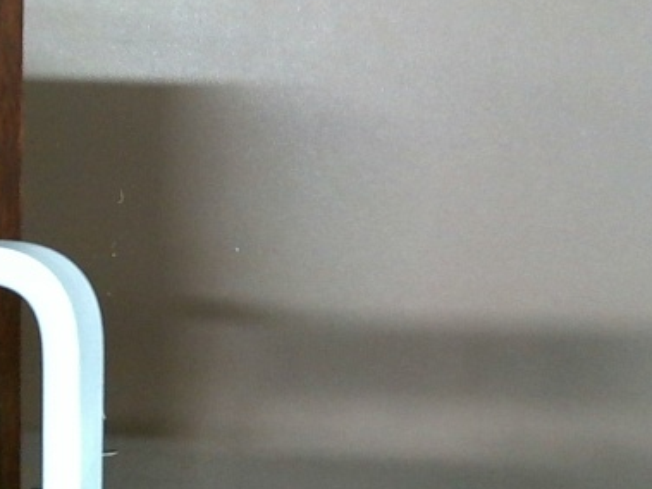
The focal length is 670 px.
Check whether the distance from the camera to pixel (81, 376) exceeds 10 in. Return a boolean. false
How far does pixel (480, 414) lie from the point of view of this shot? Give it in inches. 11.4 in
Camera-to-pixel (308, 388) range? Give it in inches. 11.6 in
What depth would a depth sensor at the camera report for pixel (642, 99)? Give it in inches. 10.8 in
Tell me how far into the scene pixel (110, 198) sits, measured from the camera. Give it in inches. 11.5 in
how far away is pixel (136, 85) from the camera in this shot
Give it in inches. 11.3 in
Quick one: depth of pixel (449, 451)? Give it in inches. 11.5 in
